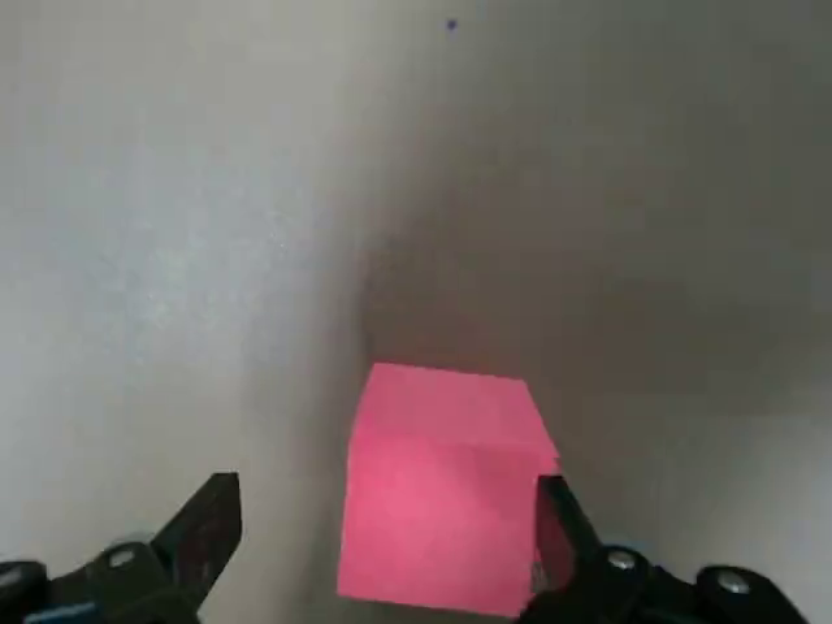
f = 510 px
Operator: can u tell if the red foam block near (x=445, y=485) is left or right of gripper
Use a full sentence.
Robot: To reach the red foam block near (x=445, y=485), the hand has to go right.
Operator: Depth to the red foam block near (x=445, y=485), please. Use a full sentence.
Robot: The depth of the red foam block near (x=445, y=485) is 14.7 cm.
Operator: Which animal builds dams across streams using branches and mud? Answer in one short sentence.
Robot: Beavers build dams from branches and mud.
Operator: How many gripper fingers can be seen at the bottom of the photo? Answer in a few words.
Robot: Two fingers
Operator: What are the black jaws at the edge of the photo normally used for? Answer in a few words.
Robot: Gripping and holding objects
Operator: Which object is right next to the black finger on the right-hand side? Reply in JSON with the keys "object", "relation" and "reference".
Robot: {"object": "pink block", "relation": "next to", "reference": "right black gripper finger"}
